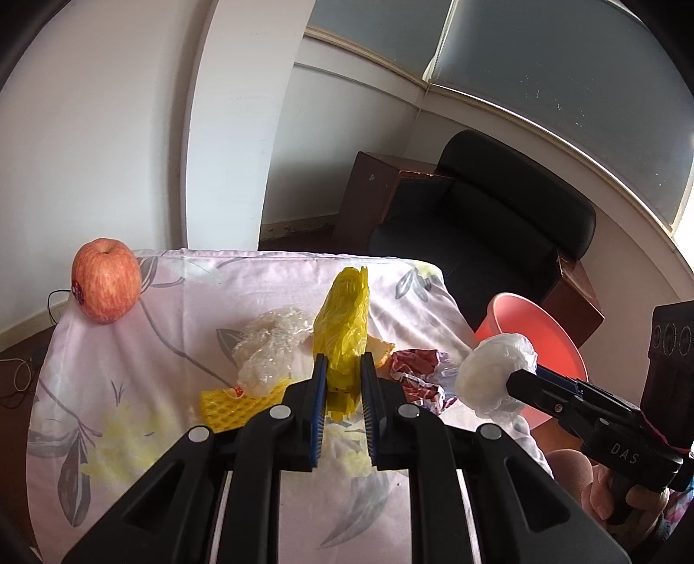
If you use the yellow plastic wrapper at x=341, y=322 as a reference, is the round pink plastic bin at x=509, y=312 on the left or the right in the photo?
A. left B. right
Answer: B
If a person carried the yellow plastic wrapper to the round pink plastic bin at x=509, y=312, would they be moving it farther from the camera or closer to the camera?
A. farther B. closer
Answer: A
Is the yellow plastic wrapper wider than 5 cm across?
A. Yes B. No
Answer: B
